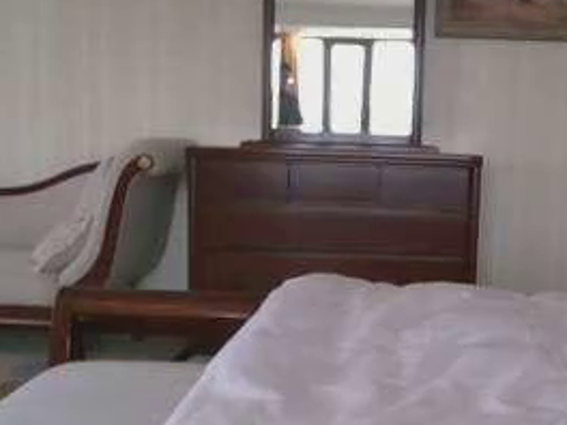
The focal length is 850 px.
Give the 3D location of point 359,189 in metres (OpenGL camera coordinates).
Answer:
(0.306, 0.087, -3.346)

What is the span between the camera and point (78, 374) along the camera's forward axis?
174.3 centimetres

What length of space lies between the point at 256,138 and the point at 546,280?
1.454 m

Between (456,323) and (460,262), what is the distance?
192.9 cm

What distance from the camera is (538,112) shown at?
3684 millimetres

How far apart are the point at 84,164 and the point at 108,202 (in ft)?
2.565

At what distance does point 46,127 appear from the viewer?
3938mm

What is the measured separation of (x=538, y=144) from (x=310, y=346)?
268.7 cm

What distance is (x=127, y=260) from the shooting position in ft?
10.984

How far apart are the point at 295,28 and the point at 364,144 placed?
1.917 feet

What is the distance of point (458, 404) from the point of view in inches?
39.78

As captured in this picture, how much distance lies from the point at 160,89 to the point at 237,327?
2196 mm

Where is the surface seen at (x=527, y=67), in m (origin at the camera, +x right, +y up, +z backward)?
(1.078, 0.643, -3.675)

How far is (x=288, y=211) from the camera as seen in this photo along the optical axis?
3.383 m

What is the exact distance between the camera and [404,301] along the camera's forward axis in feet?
5.315

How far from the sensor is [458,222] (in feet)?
10.853

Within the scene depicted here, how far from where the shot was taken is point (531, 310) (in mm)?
1581

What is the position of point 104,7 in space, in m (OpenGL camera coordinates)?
(-0.756, 0.880, -3.864)
